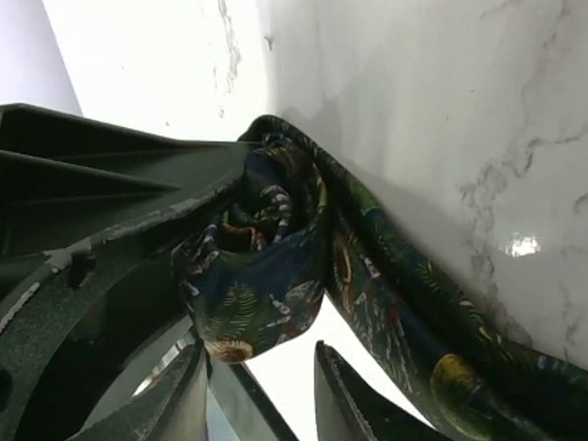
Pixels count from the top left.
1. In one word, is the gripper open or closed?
Open
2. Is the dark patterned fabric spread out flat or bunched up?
The patterned fabric is bunched up.
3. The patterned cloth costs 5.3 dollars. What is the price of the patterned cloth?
The patterned cloth costs 5.3 dollars.
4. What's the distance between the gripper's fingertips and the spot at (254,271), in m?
0.023
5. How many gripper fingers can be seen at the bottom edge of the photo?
Two gripper fingers can be seen.
